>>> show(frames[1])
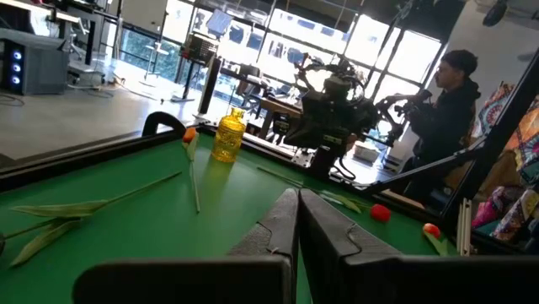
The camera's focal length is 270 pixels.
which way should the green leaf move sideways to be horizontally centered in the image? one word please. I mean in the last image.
Right.
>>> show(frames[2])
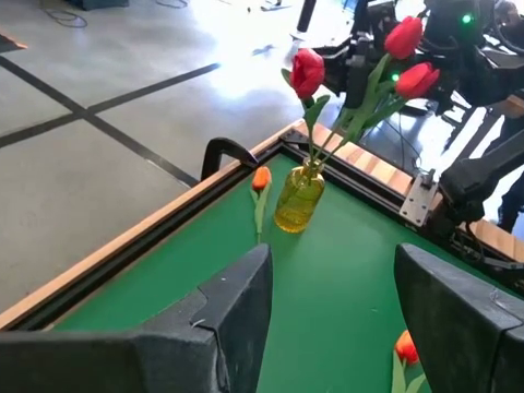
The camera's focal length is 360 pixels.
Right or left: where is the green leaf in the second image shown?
Right.
